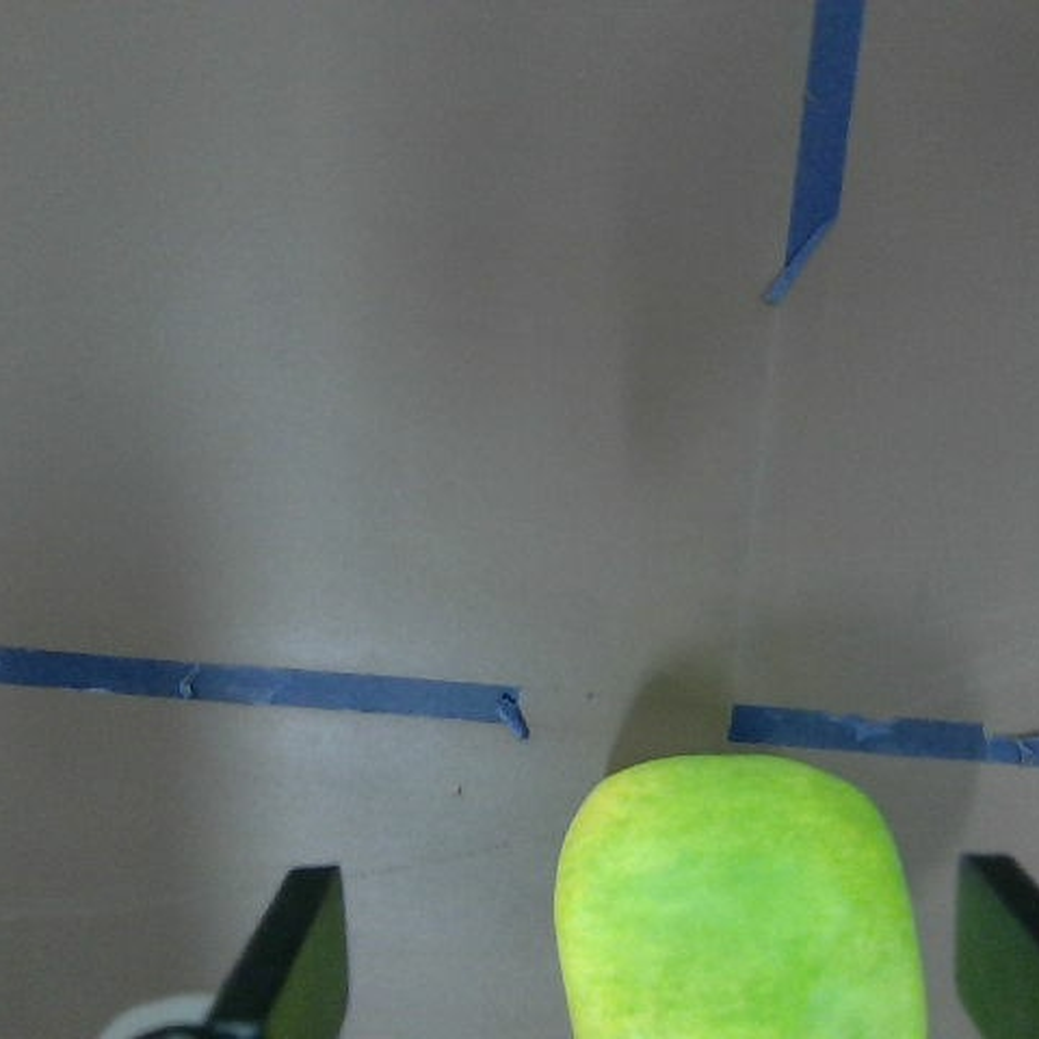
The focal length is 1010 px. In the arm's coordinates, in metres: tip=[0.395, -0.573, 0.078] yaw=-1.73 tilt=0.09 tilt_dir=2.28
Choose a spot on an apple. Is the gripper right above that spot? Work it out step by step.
Apple: at (734, 903)
Where the gripper would land: (639, 696)
Error right in the picture: about 0.018 m
Error up in the picture: about -0.023 m
Picture right, in the arm's axes = (cos(yaw), sin(yaw)) = (cos(-1.73), sin(-1.73)) = (-0.159, -0.987)
Picture up, in the arm's axes = (-sin(yaw), cos(yaw)) = (0.987, -0.159)
Move = error right * picture right + error up * picture up = 0.018 * (-0.159, -0.987) + (-0.023) * (0.987, -0.159) = (-0.026, -0.014) m
New position = tip + move = (0.395, -0.573) + (-0.026, -0.014) = (0.369, -0.587) m
Length of the move = sqrt((-0.026)^2 + (-0.014)^2) = 0.030 m
Lined up (within 0.02 m)? 0.030 >= 0.02, so no
